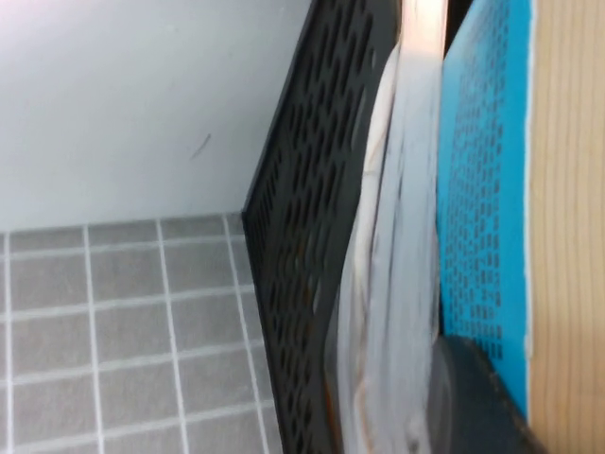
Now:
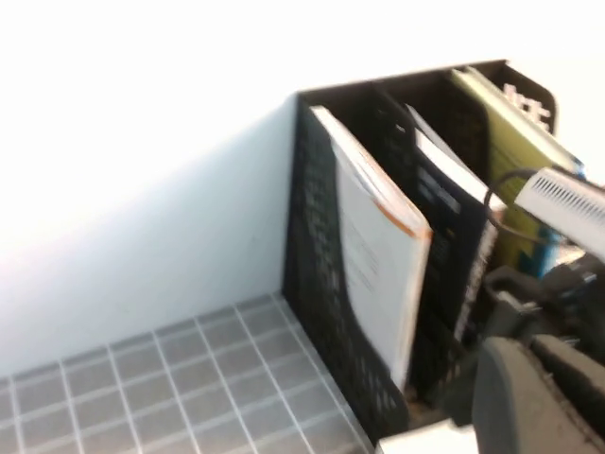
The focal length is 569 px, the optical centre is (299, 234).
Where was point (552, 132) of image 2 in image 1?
out of view
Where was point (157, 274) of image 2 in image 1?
[20, 156]
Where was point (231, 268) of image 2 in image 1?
[161, 171]
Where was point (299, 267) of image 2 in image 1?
[269, 209]
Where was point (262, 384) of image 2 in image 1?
[154, 376]
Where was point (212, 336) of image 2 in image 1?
[104, 267]
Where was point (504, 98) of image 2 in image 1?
out of view
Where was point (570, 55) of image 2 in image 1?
out of view
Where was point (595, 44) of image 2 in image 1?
out of view
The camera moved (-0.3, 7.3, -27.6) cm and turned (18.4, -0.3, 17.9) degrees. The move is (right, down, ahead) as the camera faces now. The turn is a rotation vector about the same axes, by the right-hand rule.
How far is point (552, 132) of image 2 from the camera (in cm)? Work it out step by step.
Same point in image 1: out of view, so can't triangulate
Estimated depth ≈ 53.7 cm
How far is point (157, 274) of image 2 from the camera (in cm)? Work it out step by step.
Same point in image 1: (20, 156)
Lens distortion: small
With the camera's turn undone = (20, 156) rotated by (-18.4, 0.3, -17.9) degrees = (33, 430)
Disparity in y = 430 − 274 = 156 px
Pixels from centre = 430 − 234 = 196 px
Depth = (focal length × move down − pixels from centre × move ahead) ÷ disparity = (569 × 7.3 − 196 × (-27.6)) ÷ 156 = (4153.7 − (-5409.6)) ÷ 156 = 9563.3 ÷ 156 = 61.3 cm
